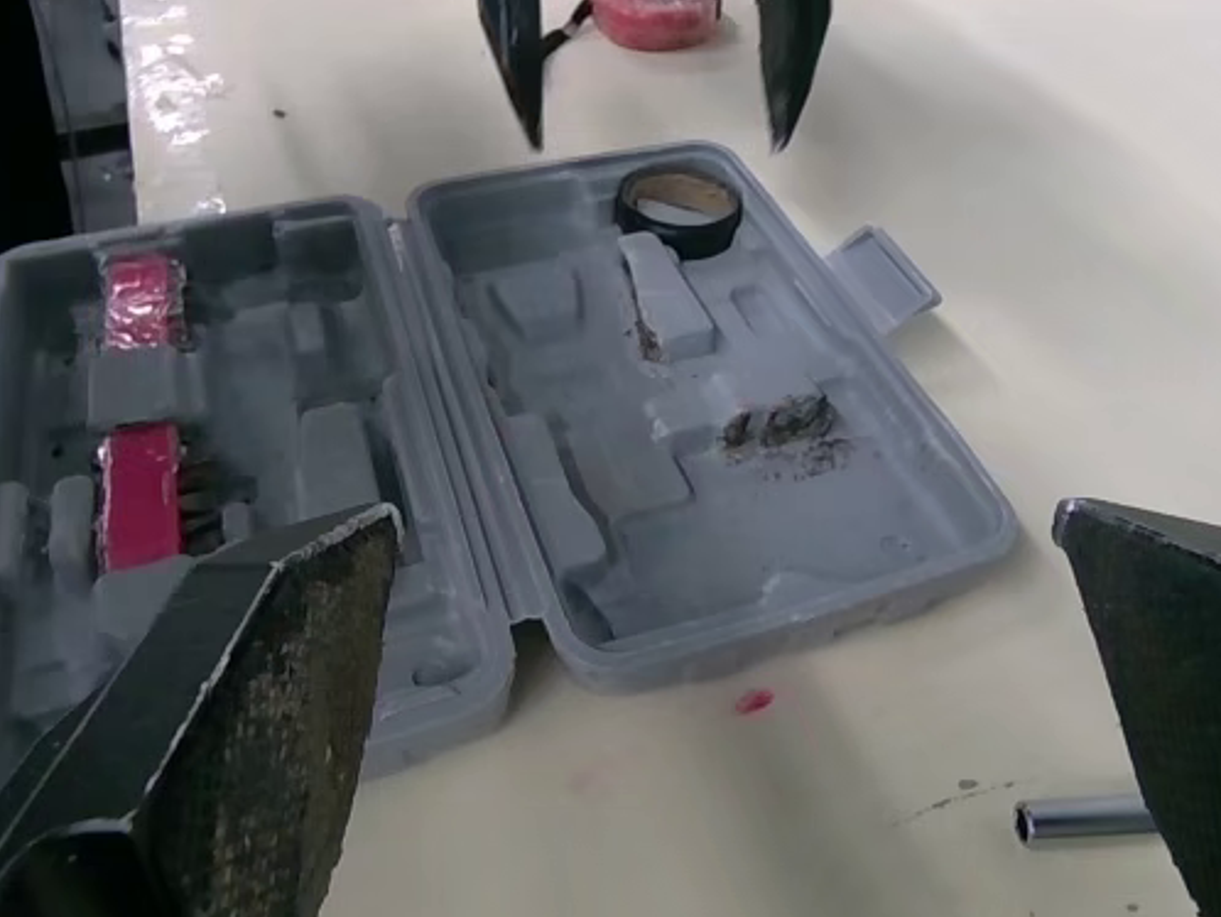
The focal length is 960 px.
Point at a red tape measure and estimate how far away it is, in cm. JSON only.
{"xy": [653, 6], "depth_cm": 44.3}
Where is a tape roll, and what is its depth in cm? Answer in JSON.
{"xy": [682, 234], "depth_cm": 32.0}
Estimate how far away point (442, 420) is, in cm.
25.8
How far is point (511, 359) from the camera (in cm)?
29.3
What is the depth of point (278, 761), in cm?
7.0
